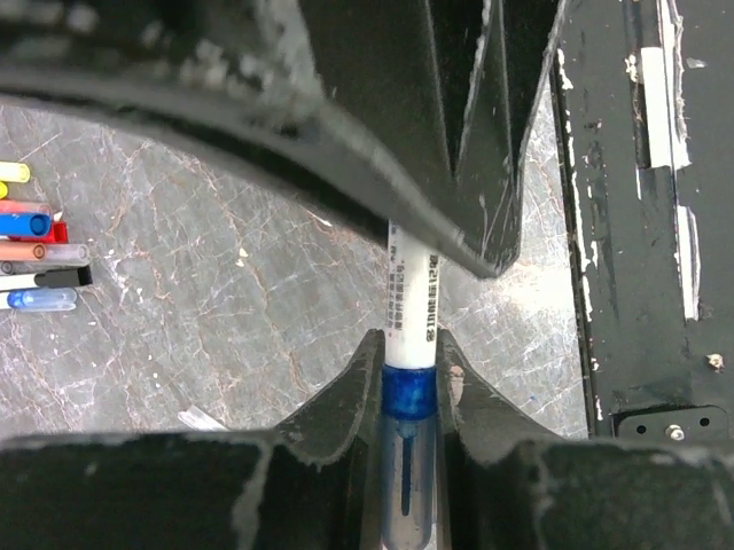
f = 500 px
- At what distance from the camera does the spot at (598, 471) appear? Give it in millimetres.
- Estimated at 31 mm.
- Along the viewing direction, how far away is the spot at (720, 435)? Give it in millimetres.
- Close to 296 mm.
- depth of the spot at (156, 418)
Give it in millimetres.
- Its depth is about 367 mm.
- Estimate depth: the spot at (202, 72). Give it in millimetres.
- Roughly 40 mm from the viewpoint.
- What distance separates the spot at (598, 423) from the camera? Give it in millimetres.
- About 316 mm from the camera.
- camera to the spot at (712, 70) distance pls
Give it in millimetres.
- Depth: 269 mm.
- How far does the spot at (723, 304) lie from the point of view of this shot? Give it in millimetres.
- Close to 288 mm.
- how far apart the spot at (723, 304) and the spot at (598, 471)
Give it in millimetres.
- Around 330 mm, point to point.
